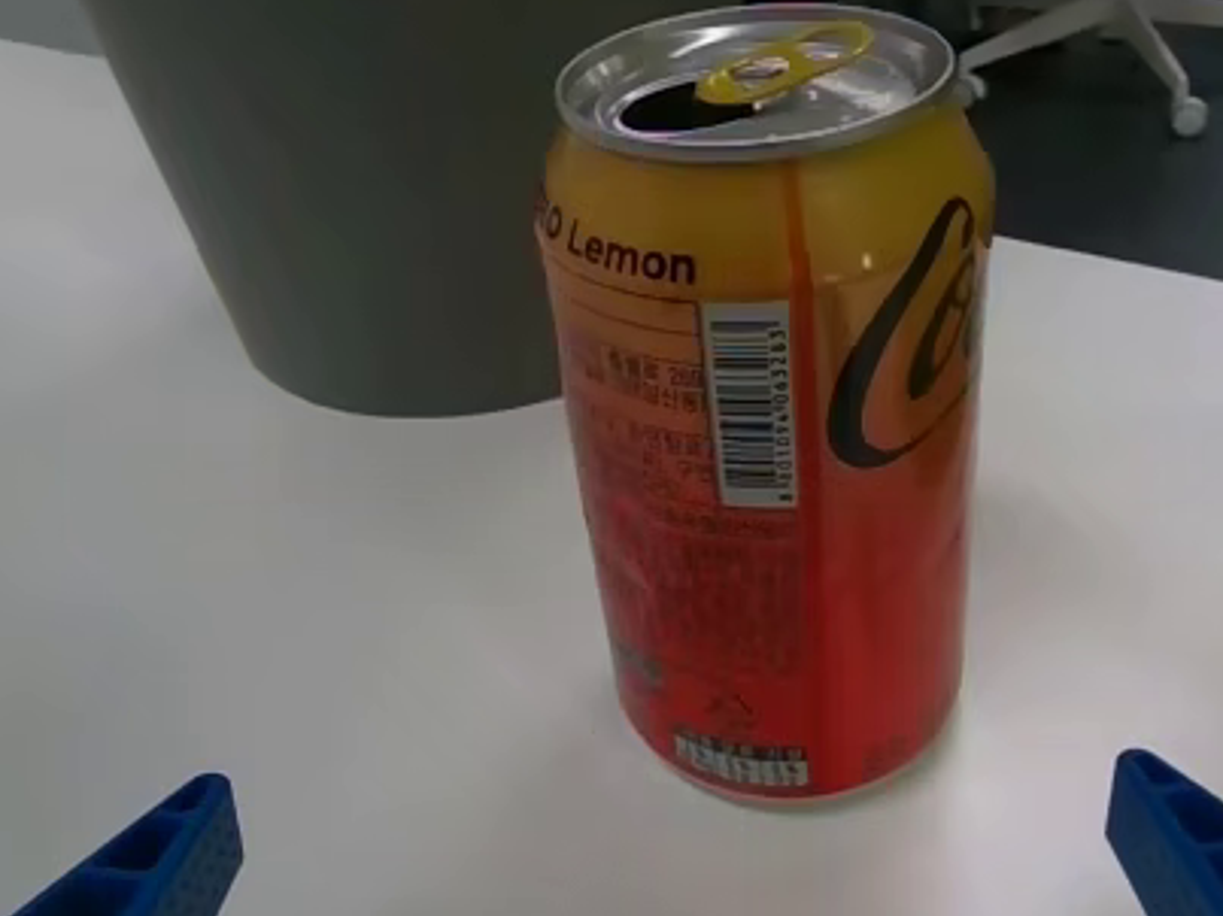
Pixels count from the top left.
A grasp on the can requires a jaw opening of about 6.0 cm.
The longest measurement of the can is around 12.9 cm.
